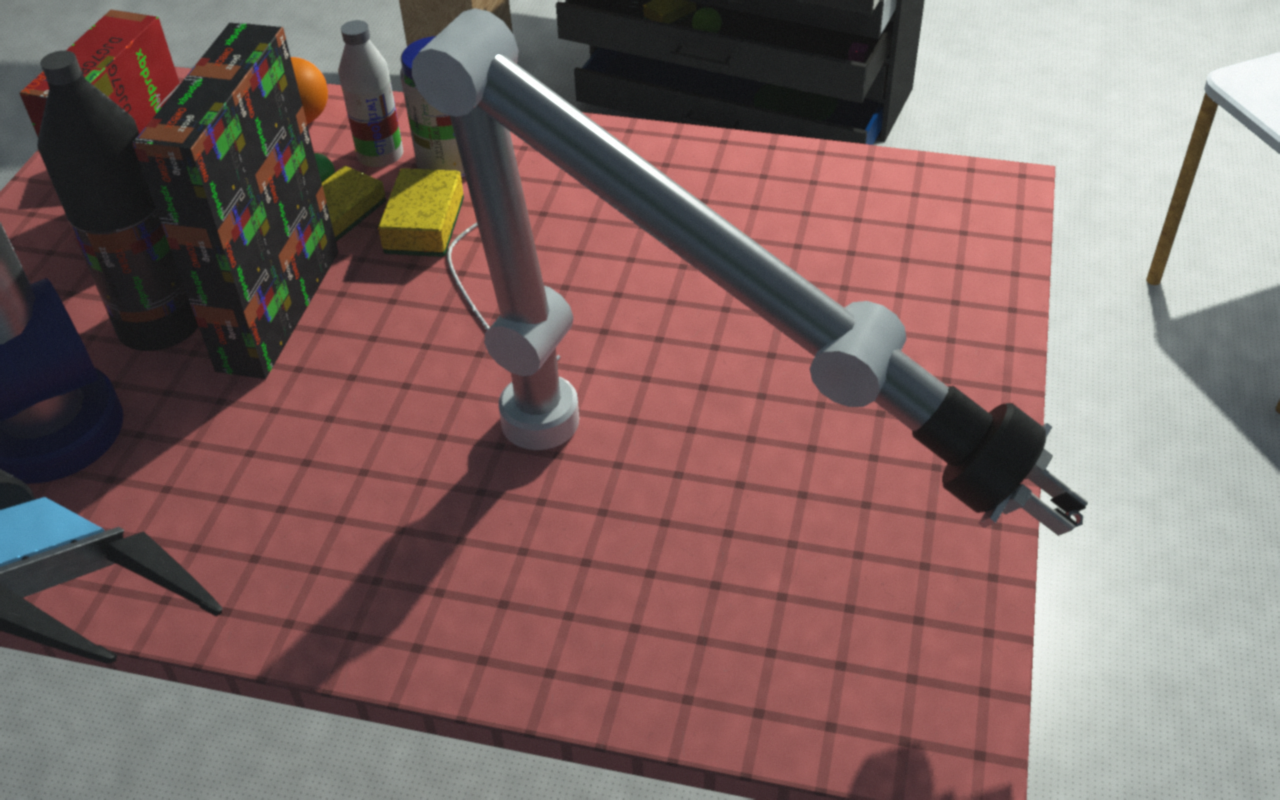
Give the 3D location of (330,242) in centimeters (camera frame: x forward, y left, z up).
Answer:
(145.3, 33.0, 16.8)

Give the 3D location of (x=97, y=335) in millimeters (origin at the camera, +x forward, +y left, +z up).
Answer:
(1399, 557, 66)

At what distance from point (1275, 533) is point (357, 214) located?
1.599m

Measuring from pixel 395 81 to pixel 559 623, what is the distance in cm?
236.3

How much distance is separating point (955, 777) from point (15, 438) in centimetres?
88.0

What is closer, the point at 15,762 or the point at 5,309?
the point at 5,309

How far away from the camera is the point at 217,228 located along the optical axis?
1210mm

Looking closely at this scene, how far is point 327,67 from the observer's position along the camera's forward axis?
10.800ft

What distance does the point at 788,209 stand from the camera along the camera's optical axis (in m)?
1.508

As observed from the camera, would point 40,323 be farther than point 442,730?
Yes

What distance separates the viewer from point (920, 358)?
1340 millimetres

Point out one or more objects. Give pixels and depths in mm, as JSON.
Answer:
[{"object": "bottle", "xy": [111, 209], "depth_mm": 1254}]

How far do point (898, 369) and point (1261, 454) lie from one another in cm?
159.5

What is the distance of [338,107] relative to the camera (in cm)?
167.2

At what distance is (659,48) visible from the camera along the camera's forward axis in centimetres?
286.7

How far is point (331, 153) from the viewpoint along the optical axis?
160.6 cm

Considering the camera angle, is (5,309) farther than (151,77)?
No

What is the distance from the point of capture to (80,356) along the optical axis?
1.212m
